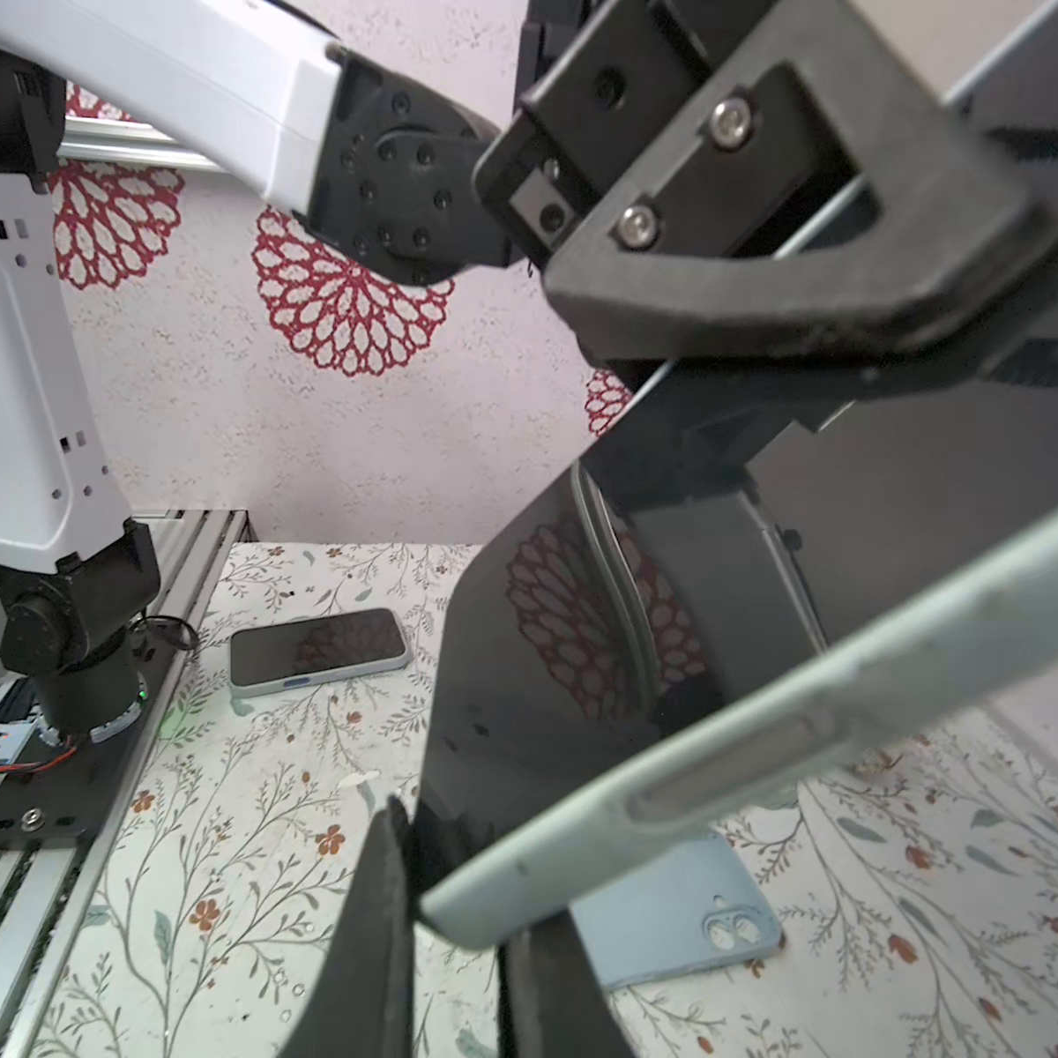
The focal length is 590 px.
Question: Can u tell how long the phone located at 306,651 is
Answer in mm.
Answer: 147 mm

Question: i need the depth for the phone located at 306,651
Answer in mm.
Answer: 507 mm

